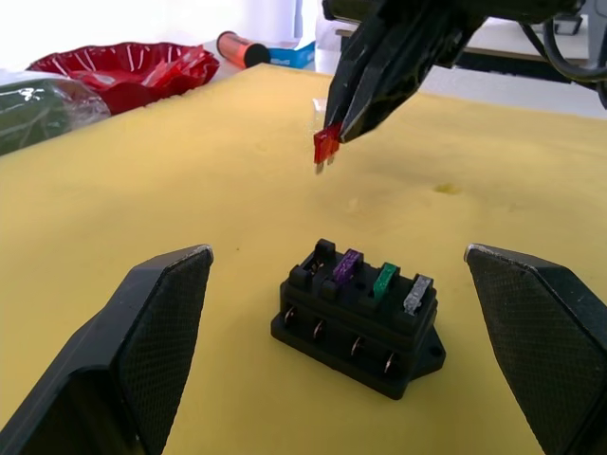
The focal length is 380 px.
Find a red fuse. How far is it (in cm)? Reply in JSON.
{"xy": [324, 146], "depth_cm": 15.4}
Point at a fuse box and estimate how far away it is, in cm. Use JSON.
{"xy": [359, 318], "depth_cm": 15.8}
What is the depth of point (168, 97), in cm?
46.4
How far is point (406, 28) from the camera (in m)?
0.154
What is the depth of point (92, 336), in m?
0.062
